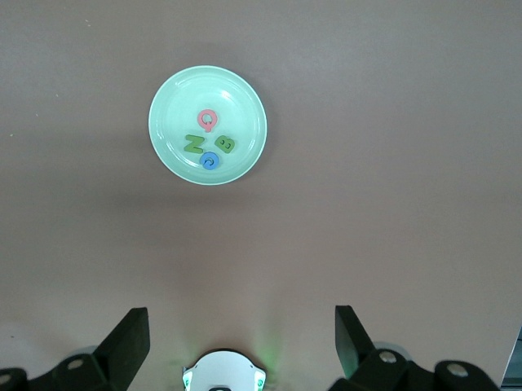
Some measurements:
Question: Before I do anything, I need to know how wide the green plate is. Roughly is fine.
Answer: 20 centimeters.

